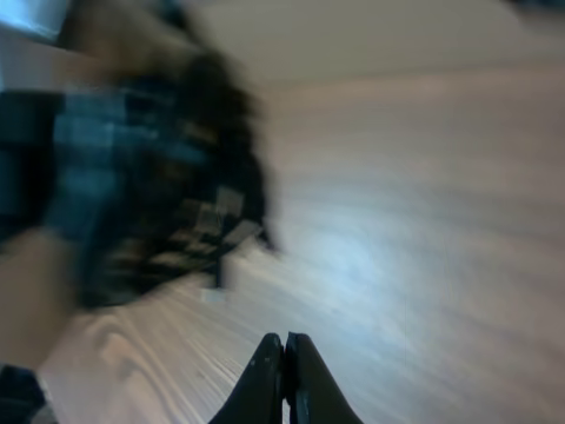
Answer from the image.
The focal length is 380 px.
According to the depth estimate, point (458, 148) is 48.0 cm from the camera.
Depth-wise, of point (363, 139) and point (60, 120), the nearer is point (60, 120).
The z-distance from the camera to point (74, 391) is 74.0 cm.
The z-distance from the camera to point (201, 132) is 17.8 cm.
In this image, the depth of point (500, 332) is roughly 36.0 cm.
